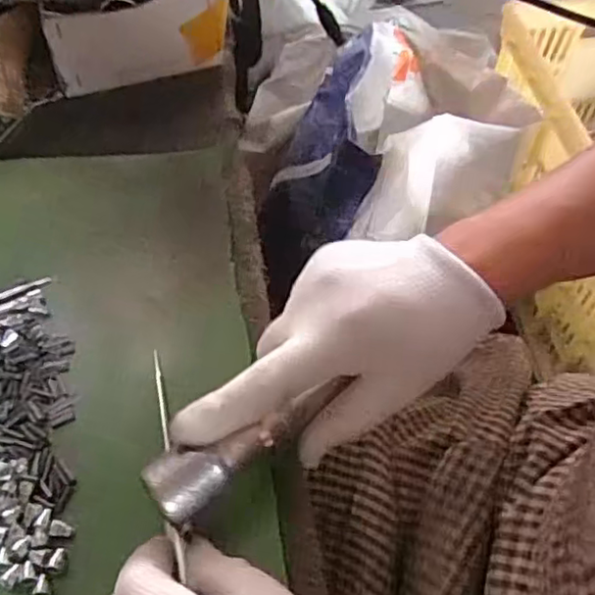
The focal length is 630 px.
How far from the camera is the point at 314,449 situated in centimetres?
29.3

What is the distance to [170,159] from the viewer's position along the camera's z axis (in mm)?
413

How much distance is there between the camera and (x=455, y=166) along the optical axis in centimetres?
67.1

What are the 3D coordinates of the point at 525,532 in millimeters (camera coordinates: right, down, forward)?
(125, 130, 361)

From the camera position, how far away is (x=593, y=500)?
0.874 ft

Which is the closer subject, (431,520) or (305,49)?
(431,520)

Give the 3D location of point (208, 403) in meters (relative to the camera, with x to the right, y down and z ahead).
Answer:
(-0.038, 0.045, 0.265)

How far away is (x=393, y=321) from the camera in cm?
28.2

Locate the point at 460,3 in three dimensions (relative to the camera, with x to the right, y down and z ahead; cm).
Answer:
(30.3, -55.4, 120.8)

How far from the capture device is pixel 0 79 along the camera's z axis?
16.17 inches

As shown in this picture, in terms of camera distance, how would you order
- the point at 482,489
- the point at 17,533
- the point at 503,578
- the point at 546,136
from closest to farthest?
the point at 17,533 → the point at 503,578 → the point at 482,489 → the point at 546,136

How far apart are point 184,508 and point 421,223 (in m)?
0.43

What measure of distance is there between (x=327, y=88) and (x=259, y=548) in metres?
0.46

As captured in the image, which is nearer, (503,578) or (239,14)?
(503,578)

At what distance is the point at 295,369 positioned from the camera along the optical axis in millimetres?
270

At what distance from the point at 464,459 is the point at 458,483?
0.056 ft

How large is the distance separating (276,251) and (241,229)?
0.643ft

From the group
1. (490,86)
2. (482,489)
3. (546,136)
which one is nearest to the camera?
(482,489)

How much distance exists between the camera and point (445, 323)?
0.958 feet

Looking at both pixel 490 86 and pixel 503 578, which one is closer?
pixel 503 578

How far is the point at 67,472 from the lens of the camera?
295 mm

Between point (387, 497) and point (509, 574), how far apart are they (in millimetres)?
100
